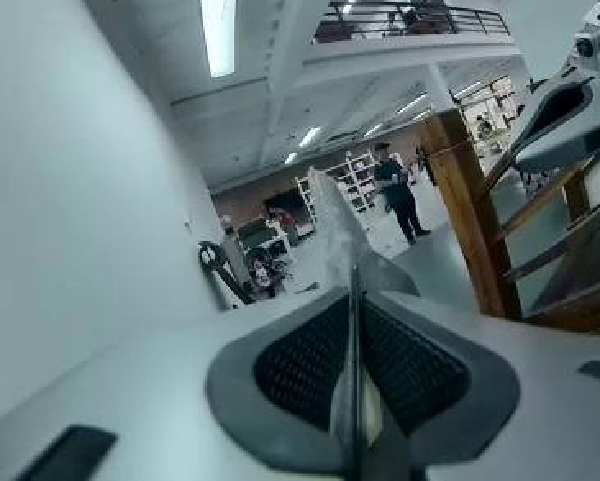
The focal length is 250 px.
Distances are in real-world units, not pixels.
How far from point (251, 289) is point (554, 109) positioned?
113.21 inches

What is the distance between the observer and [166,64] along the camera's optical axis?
1.65 metres

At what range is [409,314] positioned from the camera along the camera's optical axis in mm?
83

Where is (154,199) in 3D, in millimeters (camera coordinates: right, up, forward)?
(-721, 170, 1176)

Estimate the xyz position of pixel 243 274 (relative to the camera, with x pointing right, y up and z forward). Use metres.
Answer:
(-0.614, -0.381, 2.799)

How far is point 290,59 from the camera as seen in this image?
1.87 m

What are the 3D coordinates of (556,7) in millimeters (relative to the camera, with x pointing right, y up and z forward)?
(1732, 1518, 605)

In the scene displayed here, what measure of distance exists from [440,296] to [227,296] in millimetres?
1694

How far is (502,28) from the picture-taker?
321.3cm

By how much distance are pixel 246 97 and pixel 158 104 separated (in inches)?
42.78

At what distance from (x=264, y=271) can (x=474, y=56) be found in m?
5.14

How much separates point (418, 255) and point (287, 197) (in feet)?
13.10

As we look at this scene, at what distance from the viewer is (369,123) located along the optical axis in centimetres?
505.3

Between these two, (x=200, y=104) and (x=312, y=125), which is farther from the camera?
(x=312, y=125)

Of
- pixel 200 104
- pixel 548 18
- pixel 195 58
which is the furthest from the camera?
pixel 200 104

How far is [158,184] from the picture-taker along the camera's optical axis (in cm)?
130.3

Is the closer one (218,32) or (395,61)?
(218,32)

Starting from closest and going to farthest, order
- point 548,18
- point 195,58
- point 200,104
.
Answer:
1. point 548,18
2. point 195,58
3. point 200,104

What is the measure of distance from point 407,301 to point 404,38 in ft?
13.38

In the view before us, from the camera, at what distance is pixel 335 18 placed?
2.71 metres

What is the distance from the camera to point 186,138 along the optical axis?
9.888 feet

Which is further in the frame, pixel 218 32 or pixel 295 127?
pixel 295 127

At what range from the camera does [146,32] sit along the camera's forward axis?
47.55 inches
